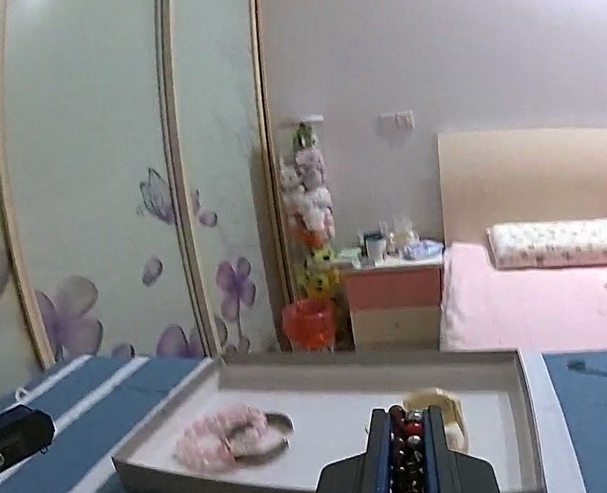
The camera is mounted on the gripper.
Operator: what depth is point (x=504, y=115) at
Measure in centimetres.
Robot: 207.8 centimetres
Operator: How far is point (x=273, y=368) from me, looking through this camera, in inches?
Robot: 19.3 inches
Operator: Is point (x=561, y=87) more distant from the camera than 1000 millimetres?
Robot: Yes
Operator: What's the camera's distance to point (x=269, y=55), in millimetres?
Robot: 2410 millimetres
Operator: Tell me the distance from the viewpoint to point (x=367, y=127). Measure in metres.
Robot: 2.318 metres
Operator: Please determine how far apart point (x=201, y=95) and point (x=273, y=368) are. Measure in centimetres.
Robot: 163.0 centimetres
